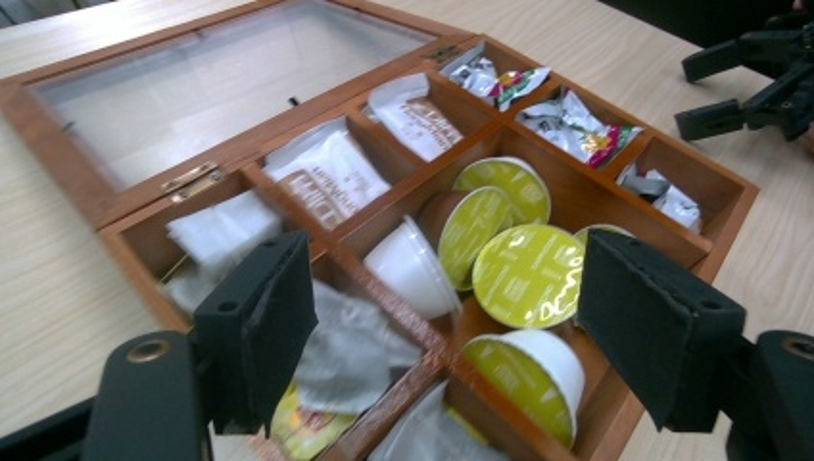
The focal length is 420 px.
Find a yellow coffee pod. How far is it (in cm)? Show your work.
Position in the image: (503, 171)
Endpoints: (470, 165), (549, 209)
Span in the image = √((549 - 470)² + (209 - 165)²) = 90 px
Physical span ≈ 4.7 cm
Distance = focal length × physical span / span in the image = 420 × 4.7 / 90 = 21.9 cm
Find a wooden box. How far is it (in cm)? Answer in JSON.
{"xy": [123, 169], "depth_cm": 20.5}
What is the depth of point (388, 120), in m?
0.229
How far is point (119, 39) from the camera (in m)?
0.331
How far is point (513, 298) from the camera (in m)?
0.187
